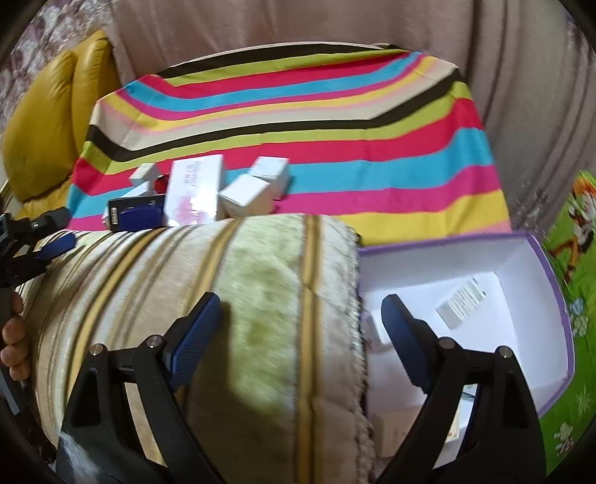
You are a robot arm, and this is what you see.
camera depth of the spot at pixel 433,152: 0.293 m
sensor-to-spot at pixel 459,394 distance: 0.042 m
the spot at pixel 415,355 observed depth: 0.070 m
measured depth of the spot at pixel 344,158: 0.318 m
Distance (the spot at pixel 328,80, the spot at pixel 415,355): 0.638 m
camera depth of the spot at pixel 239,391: 0.088 m
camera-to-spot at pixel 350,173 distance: 0.296 m
